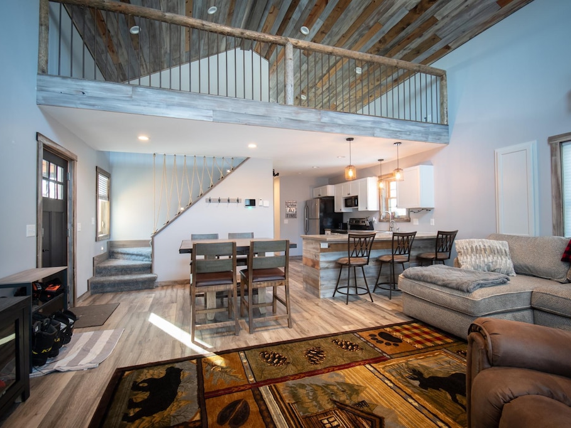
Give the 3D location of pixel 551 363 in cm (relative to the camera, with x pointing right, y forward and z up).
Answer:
(121, 126, -68)

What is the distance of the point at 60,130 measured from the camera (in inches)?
133

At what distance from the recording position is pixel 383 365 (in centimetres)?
217

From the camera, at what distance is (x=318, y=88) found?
20.7ft

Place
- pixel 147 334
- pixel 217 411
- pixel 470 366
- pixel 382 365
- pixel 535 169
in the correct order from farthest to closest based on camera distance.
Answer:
pixel 535 169
pixel 147 334
pixel 382 365
pixel 217 411
pixel 470 366

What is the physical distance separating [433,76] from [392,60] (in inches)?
50.4

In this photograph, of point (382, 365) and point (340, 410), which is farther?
point (382, 365)

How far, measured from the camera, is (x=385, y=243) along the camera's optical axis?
457cm

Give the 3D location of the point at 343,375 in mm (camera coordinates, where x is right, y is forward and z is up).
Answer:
(436, 2030, -1221)

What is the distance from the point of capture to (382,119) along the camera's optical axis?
4.19 metres

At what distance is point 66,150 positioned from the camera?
3.45 meters

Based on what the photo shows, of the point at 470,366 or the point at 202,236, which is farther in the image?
the point at 202,236

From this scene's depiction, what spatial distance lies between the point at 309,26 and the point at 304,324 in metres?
4.92

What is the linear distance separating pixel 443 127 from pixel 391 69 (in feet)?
5.04

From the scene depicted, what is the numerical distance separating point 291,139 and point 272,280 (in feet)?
7.50

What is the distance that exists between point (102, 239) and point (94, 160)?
1.52 m

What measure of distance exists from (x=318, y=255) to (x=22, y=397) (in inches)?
132

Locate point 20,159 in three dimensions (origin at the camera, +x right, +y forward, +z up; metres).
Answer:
(-2.59, 2.53, 0.54)

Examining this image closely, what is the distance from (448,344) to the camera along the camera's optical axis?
257 centimetres

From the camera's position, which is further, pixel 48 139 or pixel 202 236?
pixel 202 236

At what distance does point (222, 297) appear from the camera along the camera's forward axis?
137 inches

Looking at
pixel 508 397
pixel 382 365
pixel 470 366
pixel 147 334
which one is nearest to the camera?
pixel 508 397

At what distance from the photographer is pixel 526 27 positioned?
3618 mm
